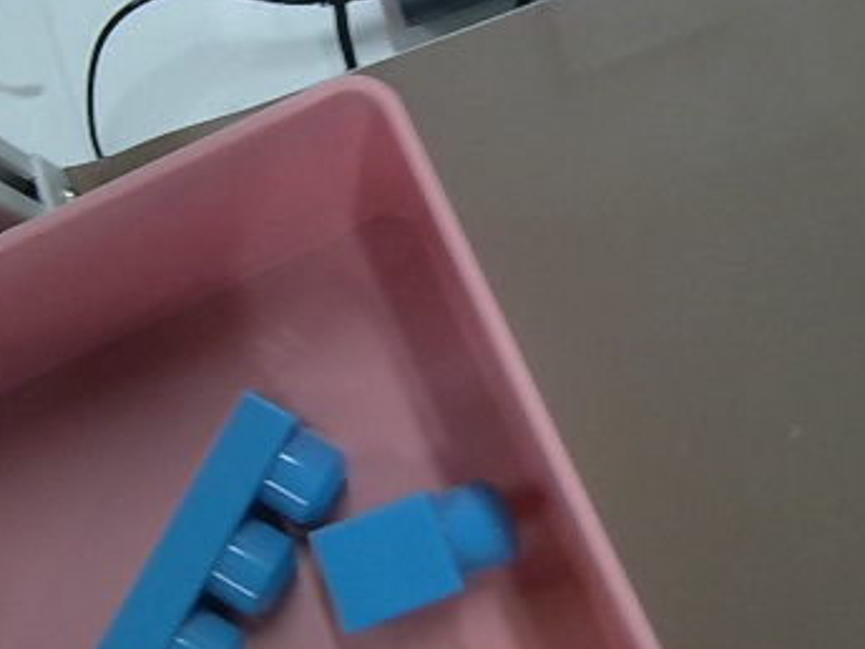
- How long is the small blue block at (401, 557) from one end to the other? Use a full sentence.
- At its longest, the small blue block at (401, 557) measures roughly 57 millimetres.
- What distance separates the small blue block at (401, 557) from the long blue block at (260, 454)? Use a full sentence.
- The distance from the small blue block at (401, 557) to the long blue block at (260, 454) is 53 millimetres.
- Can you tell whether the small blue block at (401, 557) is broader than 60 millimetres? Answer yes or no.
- No.
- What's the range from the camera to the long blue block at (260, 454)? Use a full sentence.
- From where the picture was taken, the long blue block at (260, 454) is about 354 millimetres away.
